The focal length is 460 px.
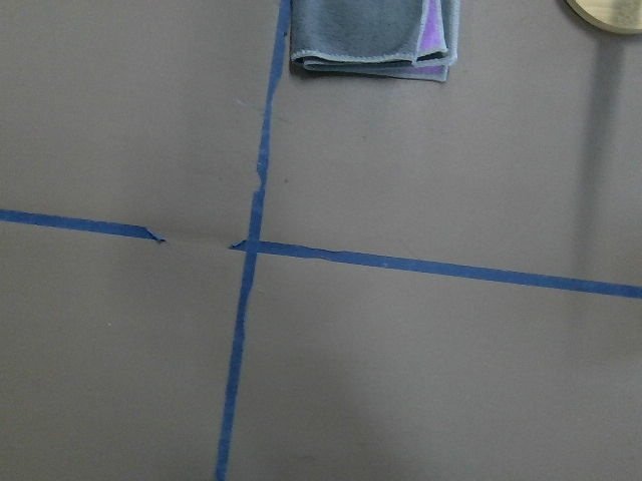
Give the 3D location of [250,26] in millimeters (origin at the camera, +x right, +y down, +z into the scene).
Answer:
(-60, -177, 385)

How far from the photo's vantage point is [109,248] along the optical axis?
386mm

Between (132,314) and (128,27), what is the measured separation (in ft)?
0.783

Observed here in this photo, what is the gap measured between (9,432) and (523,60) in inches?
20.82

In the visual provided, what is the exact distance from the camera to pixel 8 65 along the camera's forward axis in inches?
15.18

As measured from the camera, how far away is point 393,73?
0.381m

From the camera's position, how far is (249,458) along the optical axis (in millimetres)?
385

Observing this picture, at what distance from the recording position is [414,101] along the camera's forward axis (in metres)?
0.384

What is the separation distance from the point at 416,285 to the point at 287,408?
0.148 m

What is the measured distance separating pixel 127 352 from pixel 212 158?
17.6cm

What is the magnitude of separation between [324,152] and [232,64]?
106 mm

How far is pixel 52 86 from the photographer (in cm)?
38.6

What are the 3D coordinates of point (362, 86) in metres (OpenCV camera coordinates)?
(0.033, -0.126, 0.384)

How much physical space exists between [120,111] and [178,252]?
126 mm

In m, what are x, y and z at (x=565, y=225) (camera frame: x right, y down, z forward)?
(0.201, -0.011, 0.383)

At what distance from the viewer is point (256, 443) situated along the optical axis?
0.385m

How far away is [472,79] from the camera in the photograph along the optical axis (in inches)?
15.11

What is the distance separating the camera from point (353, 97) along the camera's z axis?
38.4 cm
